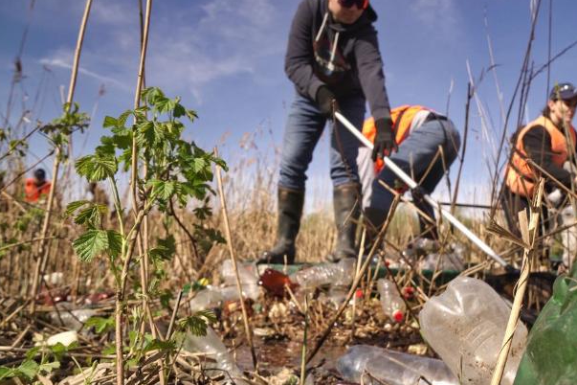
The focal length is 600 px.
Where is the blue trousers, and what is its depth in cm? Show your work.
Pixel: (309, 136)
Edges: (279, 186), (360, 97)
Apparent size = √((360 − 279)² + (186 − 97)²) = 120 px
Physical size ≈ 51.4 cm
Distance = focal length × physical size / apparent size = 600 × 51.4 / 120 = 257.0 cm
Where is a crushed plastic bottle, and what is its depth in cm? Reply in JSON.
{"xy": [402, 373], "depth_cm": 130.8}
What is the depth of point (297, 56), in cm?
250.7
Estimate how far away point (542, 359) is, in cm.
73.8
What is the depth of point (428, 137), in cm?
265.0
